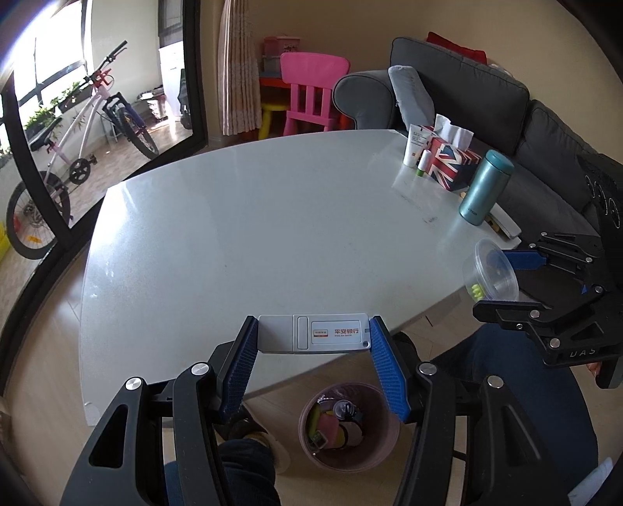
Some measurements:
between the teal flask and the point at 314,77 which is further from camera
the point at 314,77
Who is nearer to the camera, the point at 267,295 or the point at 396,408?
the point at 396,408
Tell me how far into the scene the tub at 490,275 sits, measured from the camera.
0.142 meters
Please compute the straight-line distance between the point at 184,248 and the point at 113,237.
0.180 meters
